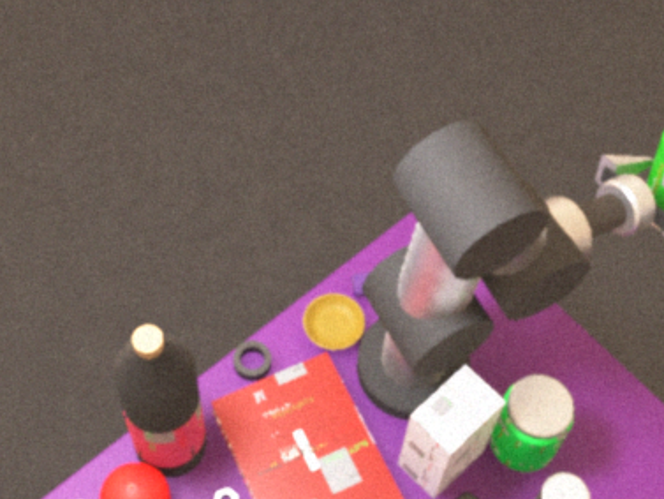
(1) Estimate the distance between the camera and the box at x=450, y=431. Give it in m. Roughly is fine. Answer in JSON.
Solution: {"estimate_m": 1.3}
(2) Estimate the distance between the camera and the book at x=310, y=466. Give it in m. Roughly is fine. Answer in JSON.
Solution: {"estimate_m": 1.4}
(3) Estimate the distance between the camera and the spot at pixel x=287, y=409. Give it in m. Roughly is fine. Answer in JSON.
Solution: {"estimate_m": 1.5}
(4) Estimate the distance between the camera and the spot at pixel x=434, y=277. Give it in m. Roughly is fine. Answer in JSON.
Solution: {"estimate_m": 1.3}
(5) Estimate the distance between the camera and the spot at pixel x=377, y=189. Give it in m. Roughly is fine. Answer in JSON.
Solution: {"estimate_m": 2.5}
